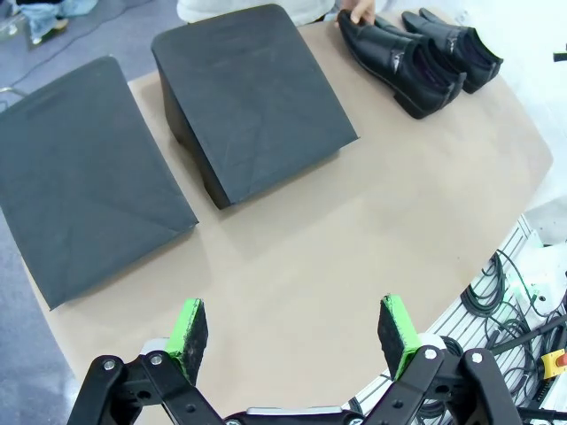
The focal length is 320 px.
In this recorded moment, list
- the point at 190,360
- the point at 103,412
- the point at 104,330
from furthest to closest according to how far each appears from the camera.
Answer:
the point at 104,330, the point at 190,360, the point at 103,412

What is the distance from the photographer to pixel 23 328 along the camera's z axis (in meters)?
0.973

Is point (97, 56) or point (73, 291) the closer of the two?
point (73, 291)

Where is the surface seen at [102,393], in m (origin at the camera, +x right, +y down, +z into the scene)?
(-0.054, 0.053, 0.074)

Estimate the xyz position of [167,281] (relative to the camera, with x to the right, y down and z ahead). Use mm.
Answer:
(-149, 85, 394)

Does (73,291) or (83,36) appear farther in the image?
(83,36)

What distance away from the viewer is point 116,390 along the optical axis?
0.267 ft

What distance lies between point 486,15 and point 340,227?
4.796ft

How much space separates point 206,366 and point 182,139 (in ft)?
1.016

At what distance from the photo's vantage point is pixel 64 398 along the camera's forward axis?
3.077ft

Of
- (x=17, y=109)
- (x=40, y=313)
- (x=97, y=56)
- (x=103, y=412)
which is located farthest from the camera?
(x=97, y=56)

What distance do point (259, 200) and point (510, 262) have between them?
691 millimetres

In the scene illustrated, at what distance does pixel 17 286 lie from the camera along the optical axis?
101.2 centimetres

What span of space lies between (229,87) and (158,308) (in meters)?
0.301

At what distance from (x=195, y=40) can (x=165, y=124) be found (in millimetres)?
138

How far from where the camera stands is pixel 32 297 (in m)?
1.021

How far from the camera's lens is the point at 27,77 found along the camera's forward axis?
1326 mm

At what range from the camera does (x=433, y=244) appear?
0.500 meters

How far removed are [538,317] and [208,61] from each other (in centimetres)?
101.4

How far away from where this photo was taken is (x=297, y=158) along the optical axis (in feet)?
1.371

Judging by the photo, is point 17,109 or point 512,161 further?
point 512,161

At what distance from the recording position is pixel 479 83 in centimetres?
61.7

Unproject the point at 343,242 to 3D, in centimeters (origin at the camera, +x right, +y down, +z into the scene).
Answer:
(8.9, 3.8, 46.4)
